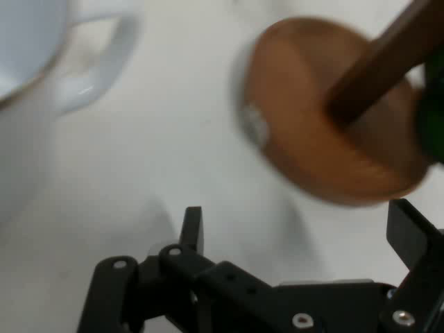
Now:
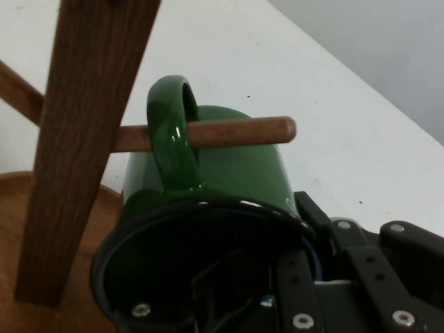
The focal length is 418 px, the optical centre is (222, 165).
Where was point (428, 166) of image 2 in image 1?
out of view
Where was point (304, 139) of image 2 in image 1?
out of view
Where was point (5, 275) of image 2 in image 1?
[308, 94]
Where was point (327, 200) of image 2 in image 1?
out of view
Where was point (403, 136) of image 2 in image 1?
out of view
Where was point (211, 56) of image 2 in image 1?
out of view
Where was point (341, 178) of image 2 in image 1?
out of view
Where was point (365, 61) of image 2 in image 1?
out of view
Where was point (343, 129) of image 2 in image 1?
out of view
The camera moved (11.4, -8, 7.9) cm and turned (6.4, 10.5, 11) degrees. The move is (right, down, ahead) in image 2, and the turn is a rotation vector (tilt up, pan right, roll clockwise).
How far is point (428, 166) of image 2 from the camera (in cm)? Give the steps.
Same point in image 1: out of view, so can't triangulate
Depth ≈ 49.1 cm
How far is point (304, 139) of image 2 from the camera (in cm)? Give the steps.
Same point in image 1: out of view, so can't triangulate
Depth ≈ 42.8 cm
